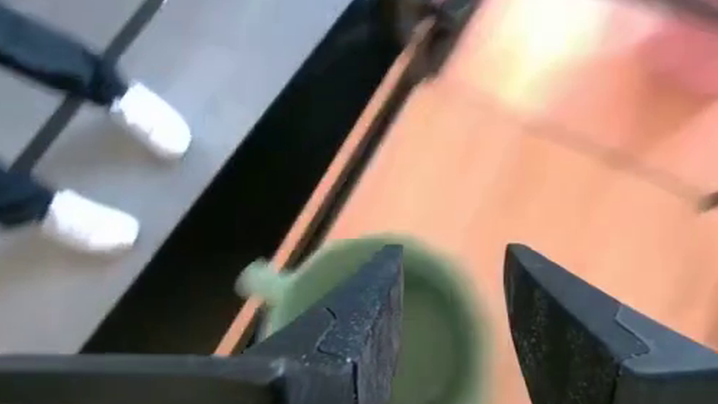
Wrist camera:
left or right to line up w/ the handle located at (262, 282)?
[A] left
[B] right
[A]
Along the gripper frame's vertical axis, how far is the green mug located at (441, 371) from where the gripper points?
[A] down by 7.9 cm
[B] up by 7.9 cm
[A]
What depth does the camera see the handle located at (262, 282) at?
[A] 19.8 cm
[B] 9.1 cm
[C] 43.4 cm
[A]
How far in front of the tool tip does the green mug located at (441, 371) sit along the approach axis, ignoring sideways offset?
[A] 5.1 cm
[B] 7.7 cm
[A]
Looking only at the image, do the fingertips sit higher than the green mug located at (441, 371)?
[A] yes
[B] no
[A]
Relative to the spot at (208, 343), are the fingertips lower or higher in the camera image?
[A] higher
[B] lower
[A]
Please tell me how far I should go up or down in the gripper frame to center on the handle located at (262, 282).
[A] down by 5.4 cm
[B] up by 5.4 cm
[A]
